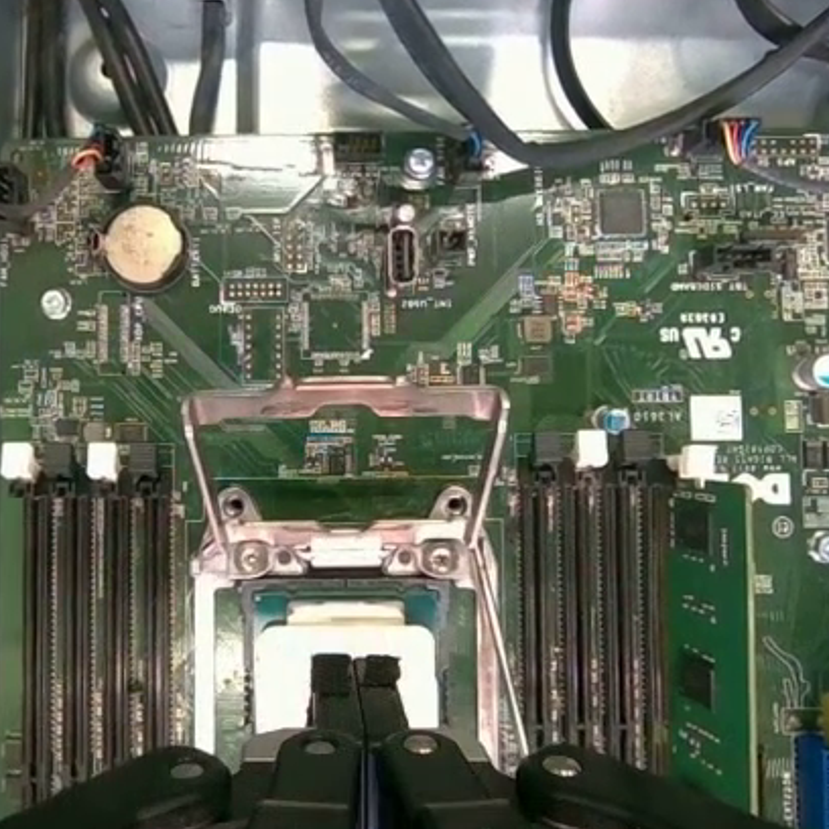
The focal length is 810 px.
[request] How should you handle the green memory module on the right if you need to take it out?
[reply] Release its latch first, then hold it by the edges and pull it straight out of the slot.
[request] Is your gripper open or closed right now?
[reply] Your gripper is closed, with its two fingertips together.
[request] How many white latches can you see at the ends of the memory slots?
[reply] Four white latches
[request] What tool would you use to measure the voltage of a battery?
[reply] A multimeter
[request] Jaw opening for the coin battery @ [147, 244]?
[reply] About 21 millimetres
